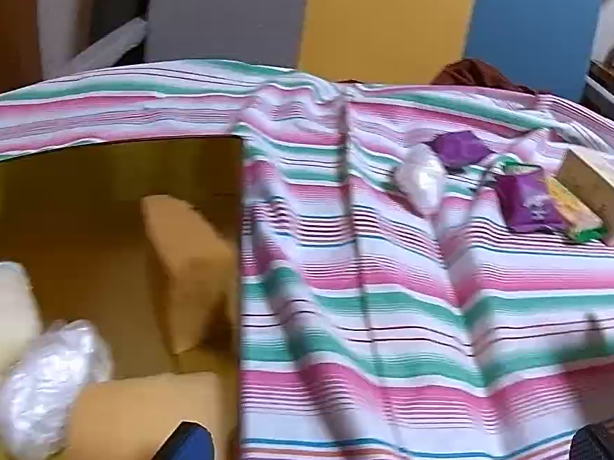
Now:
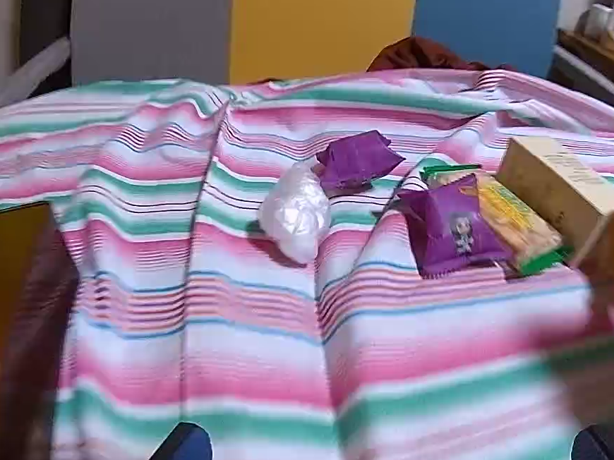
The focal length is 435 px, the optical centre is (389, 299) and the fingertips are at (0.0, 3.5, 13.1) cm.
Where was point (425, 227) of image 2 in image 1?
[510, 201]
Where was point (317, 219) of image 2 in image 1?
[439, 184]
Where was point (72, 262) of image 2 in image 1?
[245, 188]
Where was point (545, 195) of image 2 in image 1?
[592, 192]
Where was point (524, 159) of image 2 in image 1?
[577, 164]
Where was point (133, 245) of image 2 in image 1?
[290, 185]
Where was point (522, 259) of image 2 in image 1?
[575, 230]
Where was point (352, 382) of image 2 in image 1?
[475, 288]
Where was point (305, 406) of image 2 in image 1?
[444, 301]
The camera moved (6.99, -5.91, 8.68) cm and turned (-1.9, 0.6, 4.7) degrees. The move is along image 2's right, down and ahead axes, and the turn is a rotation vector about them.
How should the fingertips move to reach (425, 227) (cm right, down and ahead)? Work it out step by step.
Match in image 1: (510, 201)
Lens distortion: too large to triangulate
Depth by eye ≈ 25.9 cm
Right of the camera = (x - centre x) × depth / focal length = (425 - 389) × 25.9 / 435 = 2.1 cm
Down from the camera = (y - centre y) × depth / focal length = (227 - 299) × 25.9 / 435 = -4.3 cm
From the fingertips = (right, down, depth) - fingertips = (2.1, -4.3, 25.9) - (0.0, 3.5, 13.1) = (2.1, -7.8, 12.8) cm
Between the fingers? no
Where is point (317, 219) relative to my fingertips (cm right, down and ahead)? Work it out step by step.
Match in image 1: (439, 184)
Lens distortion: small
Without the rotation = (439, 184) rotated by (1.9, -0.6, -4.7) degrees = (425, 165)
Disparity in x = 425 - 317 = 108 px
Pixels from centre = 425 - 389 = 36 px
Depth = (focal length × move right - pixels from centre × move ahead) / disparity = (435 × 6.99 - 36 × 8.68) / 108 = (3040.65 - 312.48) / 108 = 2728.17 / 108 = 25.3 cm
Right of the camera ≈ -4.3 cm
Down from the camera ≈ -4.8 cm
From the fingertips = (right, down, depth) - fingertips = (-4.3, -4.8, 25.3) - (0.0, 3.5, 13.1) = (-4.3, -8.3, 12.2) cm
Between the fingers? no
